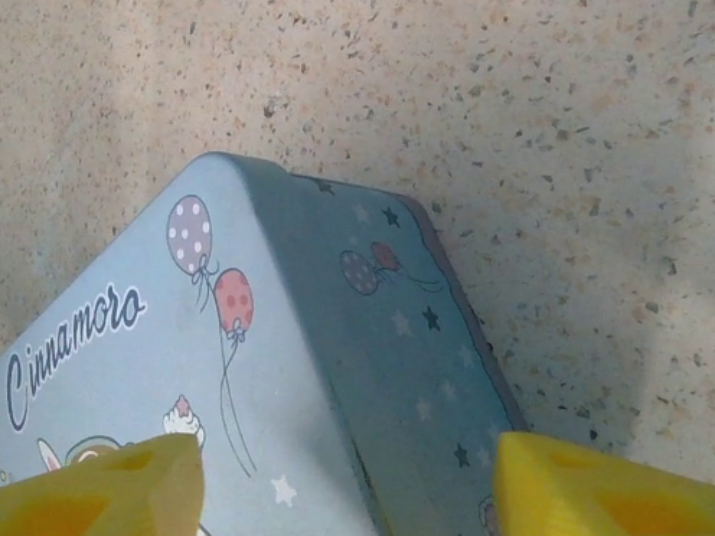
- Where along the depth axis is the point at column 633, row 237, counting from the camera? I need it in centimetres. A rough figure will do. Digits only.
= 14
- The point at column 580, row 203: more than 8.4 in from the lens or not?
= no
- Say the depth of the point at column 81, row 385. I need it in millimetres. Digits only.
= 149
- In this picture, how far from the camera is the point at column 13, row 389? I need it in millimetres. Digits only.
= 173
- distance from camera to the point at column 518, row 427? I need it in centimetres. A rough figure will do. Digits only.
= 15
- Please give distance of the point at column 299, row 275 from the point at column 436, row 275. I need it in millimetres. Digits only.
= 57
